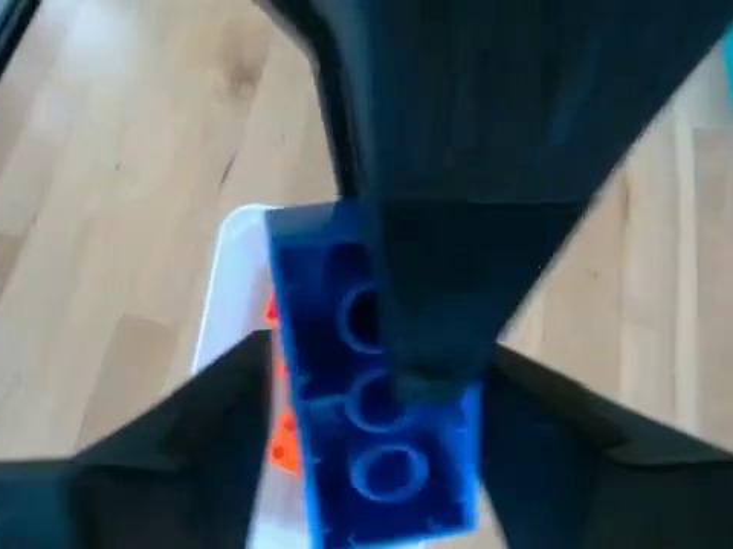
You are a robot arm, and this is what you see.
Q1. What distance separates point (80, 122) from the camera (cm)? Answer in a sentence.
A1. Point (80, 122) sits 39.2 centimeters from the camera.

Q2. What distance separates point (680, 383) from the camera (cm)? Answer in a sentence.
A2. Point (680, 383) sits 32.2 centimeters from the camera.

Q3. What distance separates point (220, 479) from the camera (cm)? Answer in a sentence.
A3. Point (220, 479) sits 6.8 centimeters from the camera.

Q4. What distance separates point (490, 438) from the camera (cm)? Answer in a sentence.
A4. Point (490, 438) sits 9.3 centimeters from the camera.

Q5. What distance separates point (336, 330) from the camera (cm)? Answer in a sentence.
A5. Point (336, 330) sits 8.1 centimeters from the camera.

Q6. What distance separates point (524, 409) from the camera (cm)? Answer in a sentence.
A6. Point (524, 409) sits 8.0 centimeters from the camera.

